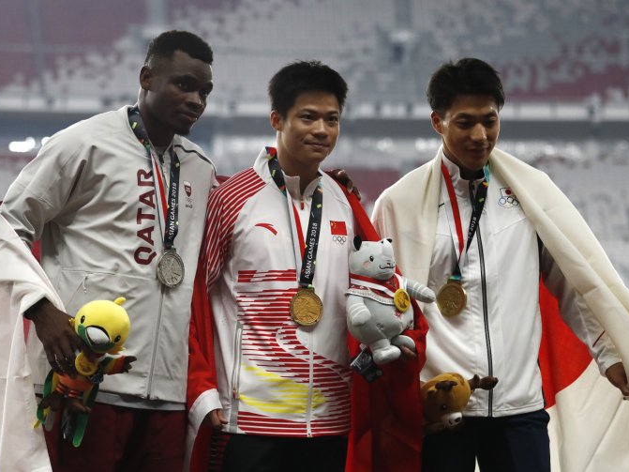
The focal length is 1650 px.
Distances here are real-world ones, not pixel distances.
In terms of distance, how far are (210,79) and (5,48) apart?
124 ft

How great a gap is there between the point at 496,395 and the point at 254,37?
130 feet

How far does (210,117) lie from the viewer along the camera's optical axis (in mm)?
39460

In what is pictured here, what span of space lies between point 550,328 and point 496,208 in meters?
0.59

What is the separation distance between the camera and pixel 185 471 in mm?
4483

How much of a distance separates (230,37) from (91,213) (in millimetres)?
39347

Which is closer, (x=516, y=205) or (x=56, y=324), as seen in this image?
(x=56, y=324)

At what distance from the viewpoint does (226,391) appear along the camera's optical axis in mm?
4398

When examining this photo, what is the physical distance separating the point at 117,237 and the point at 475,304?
3.40ft

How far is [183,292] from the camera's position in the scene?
178 inches

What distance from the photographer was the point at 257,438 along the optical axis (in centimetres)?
426

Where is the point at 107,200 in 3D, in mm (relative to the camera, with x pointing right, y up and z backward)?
(-567, 97, -4514)

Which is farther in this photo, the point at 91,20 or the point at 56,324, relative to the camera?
the point at 91,20

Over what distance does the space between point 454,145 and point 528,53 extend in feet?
127

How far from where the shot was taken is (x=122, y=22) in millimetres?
42857

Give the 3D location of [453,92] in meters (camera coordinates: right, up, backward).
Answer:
(0.41, 0.43, -4.89)

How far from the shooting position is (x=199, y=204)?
481cm

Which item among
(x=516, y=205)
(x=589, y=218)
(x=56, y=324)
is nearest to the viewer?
(x=56, y=324)

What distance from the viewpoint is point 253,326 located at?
14.4 feet

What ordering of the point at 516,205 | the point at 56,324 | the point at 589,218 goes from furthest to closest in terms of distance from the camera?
1. the point at 589,218
2. the point at 516,205
3. the point at 56,324

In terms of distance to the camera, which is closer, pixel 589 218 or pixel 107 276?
pixel 107 276

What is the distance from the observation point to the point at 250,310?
4429mm

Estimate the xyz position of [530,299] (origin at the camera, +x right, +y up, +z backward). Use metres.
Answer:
(0.62, -0.18, -4.78)
